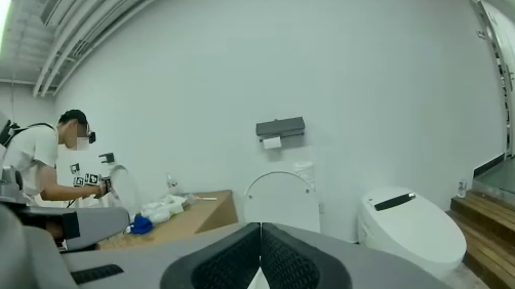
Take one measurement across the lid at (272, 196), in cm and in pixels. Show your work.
Actual span ≈ 34.9 cm
Edge pixels: (246, 193), (317, 203)
Apparent span = √((317 - 246)² + (203 - 193)²) = 72 px
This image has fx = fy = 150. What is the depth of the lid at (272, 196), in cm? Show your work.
Distance = focal length · actual span / apparent span = 150 · 34.9 / 72 = 72.7 cm
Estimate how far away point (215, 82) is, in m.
1.007
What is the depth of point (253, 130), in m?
1.009
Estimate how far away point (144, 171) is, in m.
1.202
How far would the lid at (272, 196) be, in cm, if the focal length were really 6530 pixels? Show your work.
Distance = focal length · actual span / apparent span = 6530 · 34.9 / 72 = 3165.2 cm
